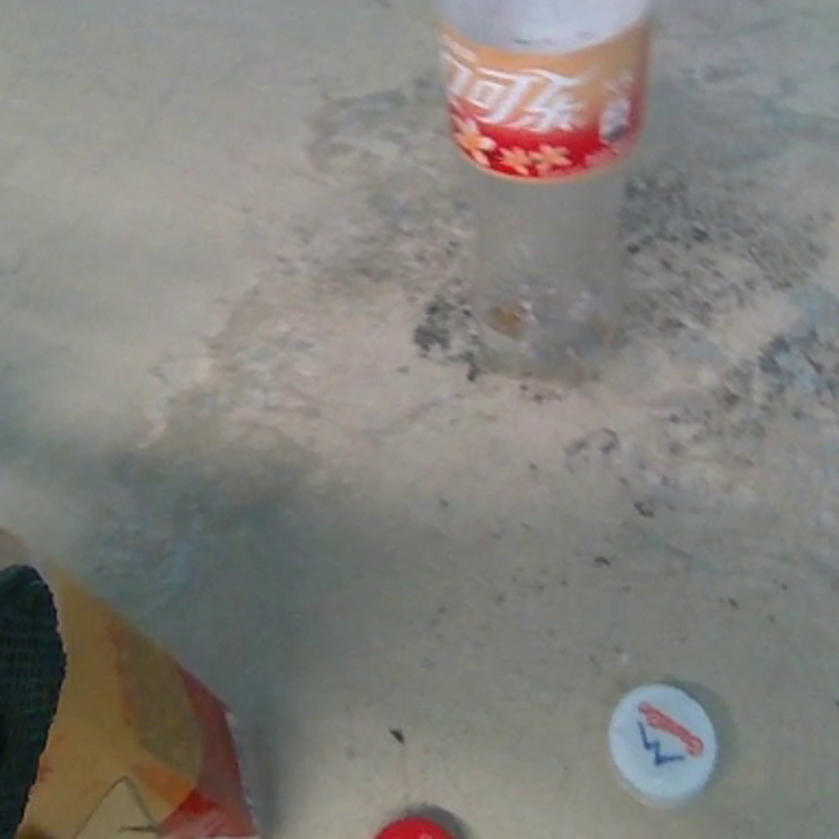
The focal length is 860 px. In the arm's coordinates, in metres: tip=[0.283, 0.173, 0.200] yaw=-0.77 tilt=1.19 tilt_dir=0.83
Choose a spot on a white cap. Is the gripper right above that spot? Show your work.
White cap: pixel (660, 728)
Spot straight below the gripper: below the image
Error right in the image ≈ 0.041 m
Error up in the image ≈ 0.035 m
Image right, in the arm's axes = (cos(yaw), sin(yaw)) = (cos(-0.77), sin(-0.77)) = (0.718, -0.696)
Image up, in the arm's axes = (-sin(yaw), cos(yaw)) = (0.696, 0.718)
Move = error right × image right + error up × image up = 0.041 × (0.718, -0.696) + 0.035 × (0.696, 0.718) = (0.054, -0.003) m
New position = tip + move = (0.283, 0.173) + (0.054, -0.003) = (0.337, 0.170) m
Length of the move = √(0.054² + (-0.003)²) = 0.054 m
Lined up (within 0.02 m)? 0.054 ≥ 0.02, so no
